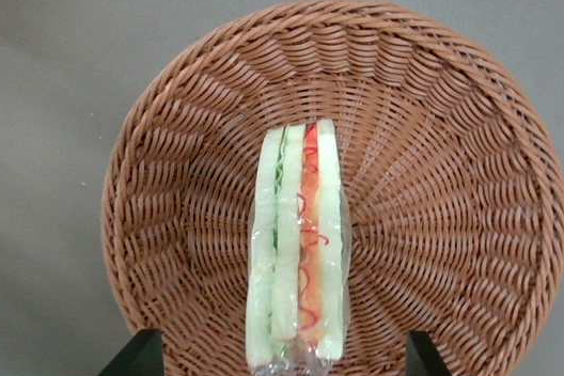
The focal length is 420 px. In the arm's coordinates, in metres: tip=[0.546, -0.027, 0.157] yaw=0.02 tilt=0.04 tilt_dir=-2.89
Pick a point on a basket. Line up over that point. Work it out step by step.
Basket: at (451, 174)
Spot straight below the gripper: (296, 294)
Error right in the image ≈ 0.101 m
Error up in the image ≈ 0.048 m
Image right, in the arm's axes = (cos(yaw), sin(yaw)) = (cos(0.02), sin(0.02)) = (1.000, 0.020)
Image up, in the arm's axes = (-sin(yaw), cos(yaw)) = (-0.020, 1.000)
Move = error right × image right + error up × image up = 0.101 × (1.000, 0.020) + 0.048 × (-0.020, 1.000) = (0.100, 0.050) m
Target = tip + move = (0.546, -0.027) + (0.100, 0.050) = (0.646, 0.023) m
Distance to move = √(0.100² + 0.050²) = 0.112 m
Lined up already (within 0.02 m)? 0.112 ≥ 0.02, so no
